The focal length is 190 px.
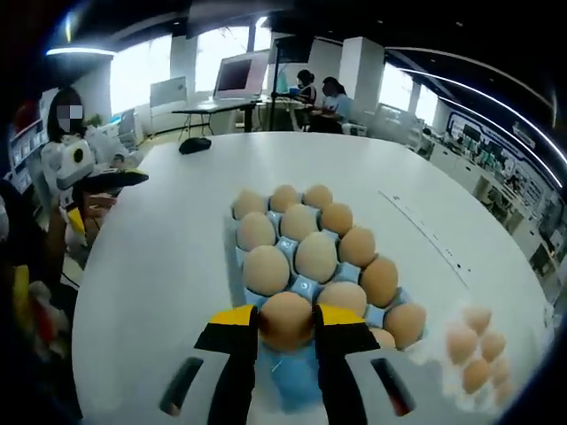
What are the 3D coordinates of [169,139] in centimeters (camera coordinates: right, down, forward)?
(-243.2, -165.8, 308.9)

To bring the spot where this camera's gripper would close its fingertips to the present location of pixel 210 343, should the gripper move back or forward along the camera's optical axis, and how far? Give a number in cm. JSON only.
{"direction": "back", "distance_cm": 5.6}

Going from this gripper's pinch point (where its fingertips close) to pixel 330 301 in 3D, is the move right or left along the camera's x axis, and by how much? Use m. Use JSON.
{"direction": "right", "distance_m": 0.022}

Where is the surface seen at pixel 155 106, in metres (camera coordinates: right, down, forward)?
(-2.938, -2.523, 2.853)

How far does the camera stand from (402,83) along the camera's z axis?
12.600ft

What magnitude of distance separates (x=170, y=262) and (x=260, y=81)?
0.723 metres

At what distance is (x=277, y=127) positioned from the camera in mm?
2086

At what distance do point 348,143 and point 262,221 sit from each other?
594mm

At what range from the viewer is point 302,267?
0.529ft

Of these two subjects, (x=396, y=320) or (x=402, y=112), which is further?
(x=402, y=112)

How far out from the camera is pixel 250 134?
1.978 ft

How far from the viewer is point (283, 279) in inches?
5.66

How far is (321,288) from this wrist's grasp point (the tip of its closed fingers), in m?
0.027

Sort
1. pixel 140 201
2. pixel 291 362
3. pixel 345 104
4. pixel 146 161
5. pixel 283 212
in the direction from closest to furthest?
pixel 291 362 → pixel 283 212 → pixel 140 201 → pixel 146 161 → pixel 345 104

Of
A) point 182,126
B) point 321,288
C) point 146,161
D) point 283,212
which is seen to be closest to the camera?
point 321,288

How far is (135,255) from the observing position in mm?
190

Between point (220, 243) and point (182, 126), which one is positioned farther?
point (182, 126)

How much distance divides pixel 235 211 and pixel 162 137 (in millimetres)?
4418

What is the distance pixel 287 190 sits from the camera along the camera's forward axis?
236 mm

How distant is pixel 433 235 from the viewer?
0.275 m

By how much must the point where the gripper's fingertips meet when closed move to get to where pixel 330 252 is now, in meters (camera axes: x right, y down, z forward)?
(0.028, -0.025, 0.034)

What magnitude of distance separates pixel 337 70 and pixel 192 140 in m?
5.225

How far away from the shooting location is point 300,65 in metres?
3.479

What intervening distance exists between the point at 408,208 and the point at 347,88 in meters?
4.288

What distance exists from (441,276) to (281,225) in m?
0.256

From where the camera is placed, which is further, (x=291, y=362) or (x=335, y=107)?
(x=335, y=107)

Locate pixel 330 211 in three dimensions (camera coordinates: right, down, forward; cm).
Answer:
(5.0, -0.9, 21.1)
